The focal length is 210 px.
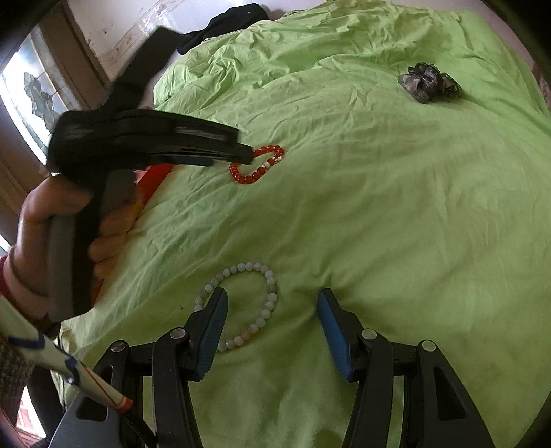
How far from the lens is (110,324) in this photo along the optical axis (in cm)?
14.1

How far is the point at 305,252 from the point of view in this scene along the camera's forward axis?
13.4cm

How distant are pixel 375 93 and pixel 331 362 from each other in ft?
1.12

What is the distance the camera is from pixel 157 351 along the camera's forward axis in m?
0.06

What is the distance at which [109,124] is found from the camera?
0.07 metres

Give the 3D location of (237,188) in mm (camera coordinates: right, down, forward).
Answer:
(-32, -46, 192)

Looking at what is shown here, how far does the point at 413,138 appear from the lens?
0.16 m

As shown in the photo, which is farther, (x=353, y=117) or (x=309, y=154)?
(x=353, y=117)

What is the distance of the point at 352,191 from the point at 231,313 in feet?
0.40

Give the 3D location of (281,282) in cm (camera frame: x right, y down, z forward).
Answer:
(0.6, 2.7, 12.7)

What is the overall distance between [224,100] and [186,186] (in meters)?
0.32

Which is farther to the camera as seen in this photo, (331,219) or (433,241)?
(331,219)

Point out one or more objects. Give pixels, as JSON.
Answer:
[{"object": "white bead bracelet", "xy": [241, 307]}]

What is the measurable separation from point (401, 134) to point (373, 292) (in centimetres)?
17.3

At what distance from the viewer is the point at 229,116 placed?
317mm

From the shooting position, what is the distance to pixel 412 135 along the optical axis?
166 mm

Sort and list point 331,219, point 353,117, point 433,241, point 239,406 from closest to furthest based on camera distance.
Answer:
point 239,406
point 433,241
point 331,219
point 353,117

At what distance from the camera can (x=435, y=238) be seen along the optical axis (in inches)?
4.15
